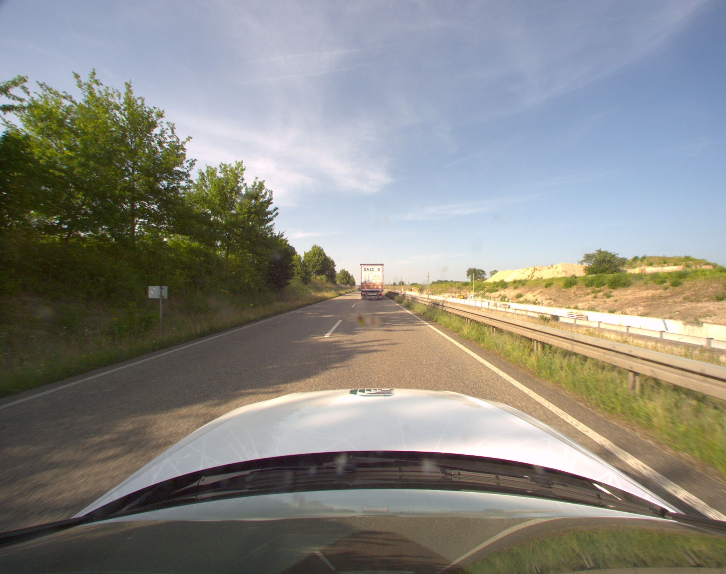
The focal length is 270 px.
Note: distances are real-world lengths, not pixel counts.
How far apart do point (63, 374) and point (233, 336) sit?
422 centimetres

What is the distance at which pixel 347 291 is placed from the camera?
6718cm

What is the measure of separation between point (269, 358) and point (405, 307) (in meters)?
14.5

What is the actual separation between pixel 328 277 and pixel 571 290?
57.9 meters

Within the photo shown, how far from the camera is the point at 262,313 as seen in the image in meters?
14.1

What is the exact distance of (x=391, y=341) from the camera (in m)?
7.57

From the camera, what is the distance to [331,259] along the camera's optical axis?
73884mm

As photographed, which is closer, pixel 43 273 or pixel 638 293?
pixel 43 273

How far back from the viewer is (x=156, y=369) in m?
5.33

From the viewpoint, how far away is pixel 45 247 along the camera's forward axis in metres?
8.18

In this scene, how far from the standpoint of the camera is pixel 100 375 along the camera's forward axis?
503 cm

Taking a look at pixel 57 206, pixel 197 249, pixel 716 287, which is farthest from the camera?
pixel 716 287

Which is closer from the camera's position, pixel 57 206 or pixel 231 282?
pixel 57 206

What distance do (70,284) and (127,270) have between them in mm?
1681

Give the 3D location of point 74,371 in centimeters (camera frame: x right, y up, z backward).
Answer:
(-541, -156, -501)

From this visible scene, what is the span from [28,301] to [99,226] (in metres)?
2.85

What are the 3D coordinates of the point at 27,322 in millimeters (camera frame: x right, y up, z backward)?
(-9124, -975, -7271)

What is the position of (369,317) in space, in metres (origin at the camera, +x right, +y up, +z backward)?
(0.07, -1.57, -13.57)

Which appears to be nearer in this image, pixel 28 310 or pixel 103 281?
pixel 28 310

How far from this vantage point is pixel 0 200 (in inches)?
308

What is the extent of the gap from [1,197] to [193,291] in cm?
807

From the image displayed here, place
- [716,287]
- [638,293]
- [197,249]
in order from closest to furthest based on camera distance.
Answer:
[197,249], [716,287], [638,293]

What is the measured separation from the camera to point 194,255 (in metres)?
16.5
